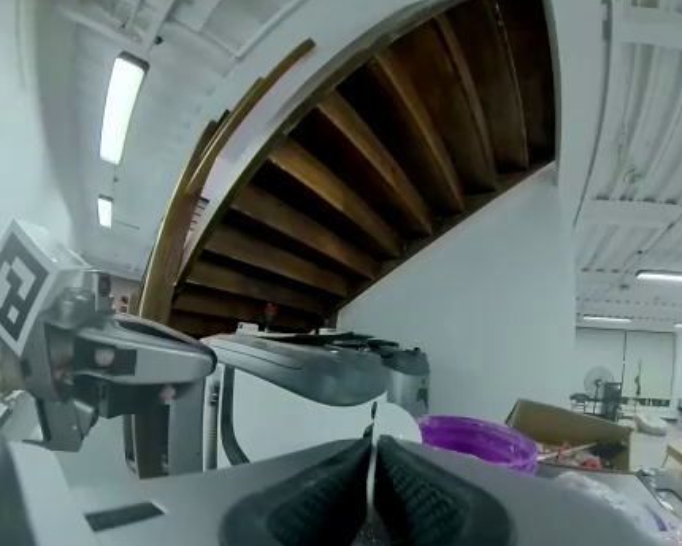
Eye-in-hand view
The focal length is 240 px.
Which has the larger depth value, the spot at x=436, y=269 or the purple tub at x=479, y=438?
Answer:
the spot at x=436, y=269
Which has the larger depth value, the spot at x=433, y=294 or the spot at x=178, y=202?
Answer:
the spot at x=433, y=294
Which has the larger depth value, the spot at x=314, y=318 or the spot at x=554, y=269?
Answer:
the spot at x=314, y=318
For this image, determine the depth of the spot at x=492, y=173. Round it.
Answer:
1.4 meters
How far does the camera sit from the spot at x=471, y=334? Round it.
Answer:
1.4 meters
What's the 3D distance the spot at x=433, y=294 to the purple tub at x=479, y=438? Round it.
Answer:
1.5 meters
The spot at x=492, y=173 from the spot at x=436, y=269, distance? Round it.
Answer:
0.8 meters
